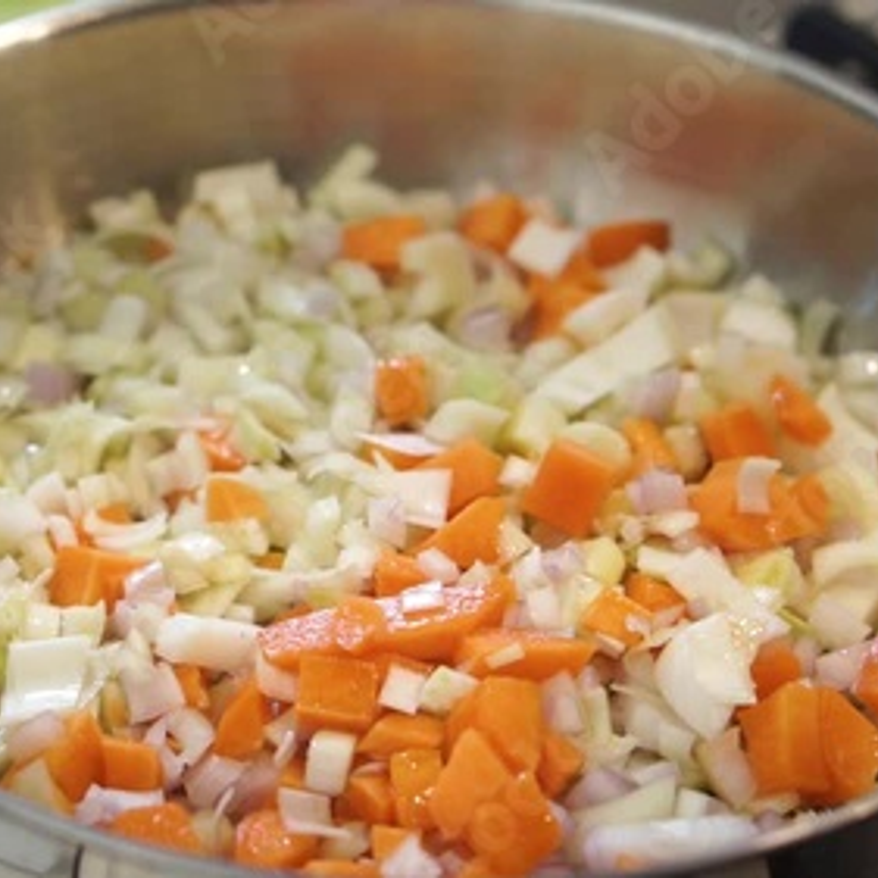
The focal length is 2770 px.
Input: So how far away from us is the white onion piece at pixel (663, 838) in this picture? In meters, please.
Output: Around 0.447 meters
